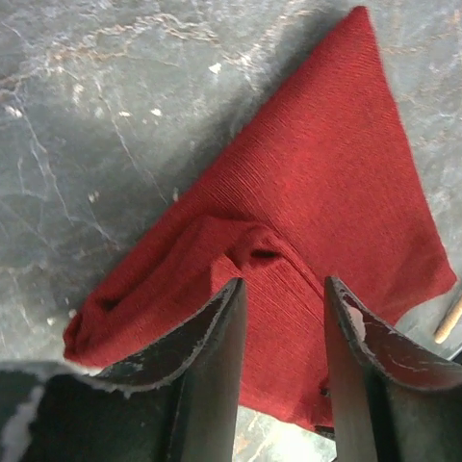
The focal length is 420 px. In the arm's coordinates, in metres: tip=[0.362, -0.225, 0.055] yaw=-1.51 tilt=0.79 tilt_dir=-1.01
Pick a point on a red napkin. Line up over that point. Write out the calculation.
Red napkin: at (303, 211)
Where the gripper would land: (234, 250)
Gap right in the image ≈ 0.046 m
Gap up in the image ≈ -0.002 m
Image right, in the arm's axes = (cos(yaw), sin(yaw)) = (cos(-1.51), sin(-1.51)) = (0.061, -0.998)
Image up, in the arm's axes = (-sin(yaw), cos(yaw)) = (0.998, 0.061)
Move = gap right * image right + gap up * image up = 0.046 * (0.061, -0.998) + (-0.002) * (0.998, 0.061) = (0.001, -0.046) m
New position = tip + move = (0.362, -0.225) + (0.001, -0.046) = (0.363, -0.271) m
Length of the move = sqrt(0.001^2 + (-0.046)^2) = 0.046 m
Lined up before the move (within 0.02 m)? 0.046 >= 0.02, so no
